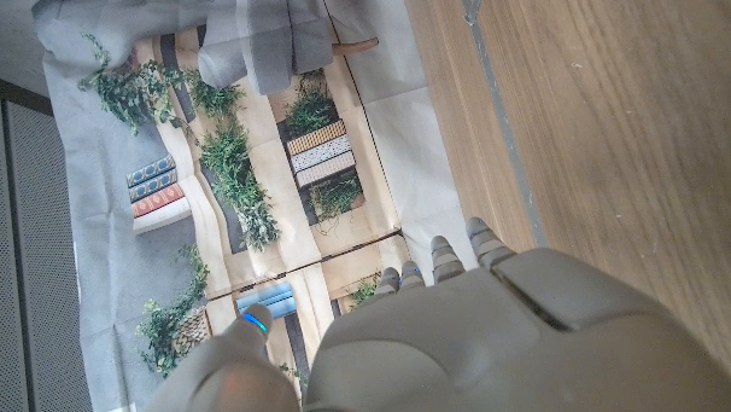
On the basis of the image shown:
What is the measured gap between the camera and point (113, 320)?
21.68 inches

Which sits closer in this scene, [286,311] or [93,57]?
[286,311]

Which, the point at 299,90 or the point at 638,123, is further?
the point at 299,90

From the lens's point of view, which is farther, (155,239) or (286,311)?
(155,239)

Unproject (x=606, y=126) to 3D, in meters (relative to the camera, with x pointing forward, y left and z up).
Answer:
(0.141, -0.127, 0.038)

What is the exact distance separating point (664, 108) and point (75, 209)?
3.109ft

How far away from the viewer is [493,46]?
24.5 cm

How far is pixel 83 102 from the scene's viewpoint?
25.47 inches

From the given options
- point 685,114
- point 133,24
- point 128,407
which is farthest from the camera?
point 133,24

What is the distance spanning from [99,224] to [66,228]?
10.6cm

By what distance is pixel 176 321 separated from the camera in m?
0.546

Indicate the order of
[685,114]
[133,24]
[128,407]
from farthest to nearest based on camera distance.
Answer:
[133,24] → [128,407] → [685,114]

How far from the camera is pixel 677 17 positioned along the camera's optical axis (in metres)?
0.100

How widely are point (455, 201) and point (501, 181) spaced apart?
22.1 cm

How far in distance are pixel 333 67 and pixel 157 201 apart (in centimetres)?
47.8

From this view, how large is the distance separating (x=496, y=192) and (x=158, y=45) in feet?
2.386

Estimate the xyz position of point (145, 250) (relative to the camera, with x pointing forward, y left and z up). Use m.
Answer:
(0.590, 0.479, -0.091)

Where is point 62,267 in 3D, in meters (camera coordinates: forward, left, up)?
(0.618, 0.689, -0.130)

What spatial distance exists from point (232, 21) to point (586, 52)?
0.703 meters

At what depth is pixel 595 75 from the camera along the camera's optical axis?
142 millimetres

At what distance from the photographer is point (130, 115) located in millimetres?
616

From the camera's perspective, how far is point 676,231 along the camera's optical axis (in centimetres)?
11.5

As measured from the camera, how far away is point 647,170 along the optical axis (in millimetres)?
123
